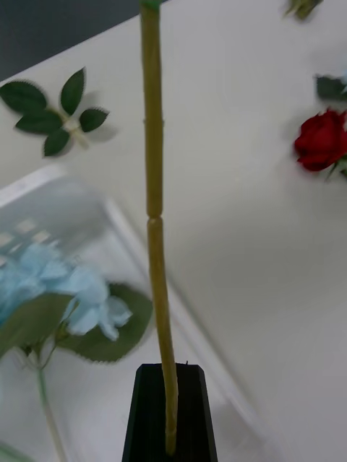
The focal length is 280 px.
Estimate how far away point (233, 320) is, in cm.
35.6
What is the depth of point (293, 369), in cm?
35.5
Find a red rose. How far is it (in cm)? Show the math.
Position in the image: (319, 141)
Edge pixels: (320, 115), (320, 170)
Size in the image = 170 - 115 = 55 px
Actual size: about 7.2 cm
Distance = focal length * actual size / size in the image = 280 * 7.2 / 55 = 36.7 cm
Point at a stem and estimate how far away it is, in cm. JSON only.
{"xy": [43, 388], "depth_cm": 30.4}
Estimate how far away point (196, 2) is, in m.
0.444
